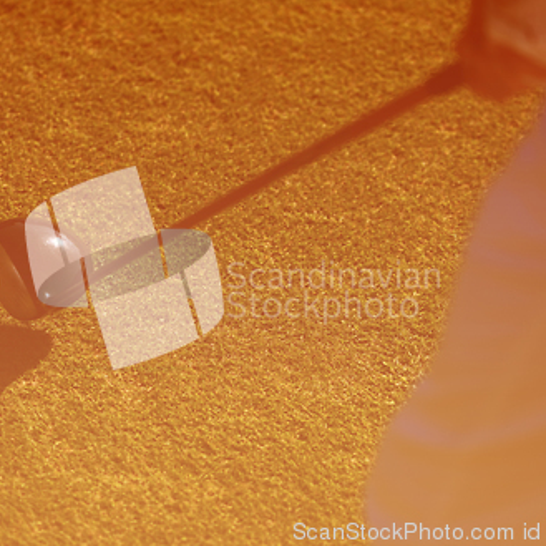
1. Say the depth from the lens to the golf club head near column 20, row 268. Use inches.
About 24.7 inches from the camera.
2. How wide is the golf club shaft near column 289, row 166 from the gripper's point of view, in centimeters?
roughly 1.2 centimeters
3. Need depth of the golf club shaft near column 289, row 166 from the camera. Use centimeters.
It's 64.0 centimeters away.
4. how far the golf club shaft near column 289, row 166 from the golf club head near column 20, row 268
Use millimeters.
292 millimeters or so.
